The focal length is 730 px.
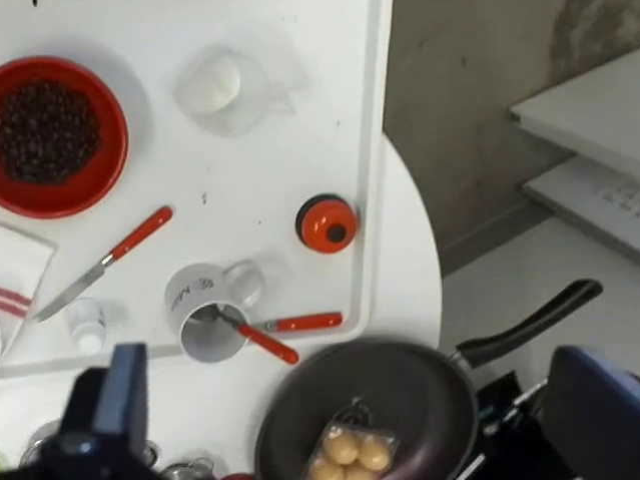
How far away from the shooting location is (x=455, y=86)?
168.4 centimetres

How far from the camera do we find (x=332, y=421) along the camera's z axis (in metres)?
0.97

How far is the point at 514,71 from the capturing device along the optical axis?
1.72 metres

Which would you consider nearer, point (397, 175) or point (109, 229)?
point (109, 229)

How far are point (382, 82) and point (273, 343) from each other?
0.31 m

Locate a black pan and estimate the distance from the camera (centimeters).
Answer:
(425, 429), 101.2 centimeters

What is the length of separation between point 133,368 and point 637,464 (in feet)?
0.30

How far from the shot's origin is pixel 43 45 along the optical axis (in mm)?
722

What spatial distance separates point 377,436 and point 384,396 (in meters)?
0.06

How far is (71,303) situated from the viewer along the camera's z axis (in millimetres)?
826

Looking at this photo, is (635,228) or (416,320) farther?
(635,228)

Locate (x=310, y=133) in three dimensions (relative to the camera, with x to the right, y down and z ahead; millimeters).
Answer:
(-12, -119, 846)

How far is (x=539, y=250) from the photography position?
1545 mm

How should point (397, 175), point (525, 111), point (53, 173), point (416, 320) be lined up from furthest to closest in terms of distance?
1. point (525, 111)
2. point (416, 320)
3. point (397, 175)
4. point (53, 173)

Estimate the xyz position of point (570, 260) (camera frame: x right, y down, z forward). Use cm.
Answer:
(46.4, 4.1, 147.9)

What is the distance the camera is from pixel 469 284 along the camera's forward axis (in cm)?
152.2

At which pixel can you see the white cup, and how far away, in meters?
(195, 291), 0.838 meters

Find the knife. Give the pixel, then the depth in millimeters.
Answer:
(104, 263), 816 millimeters

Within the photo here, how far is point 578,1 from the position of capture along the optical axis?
5.604 ft

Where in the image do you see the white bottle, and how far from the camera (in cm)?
(86,326), 83.1 cm

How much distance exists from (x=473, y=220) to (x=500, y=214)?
0.248 ft
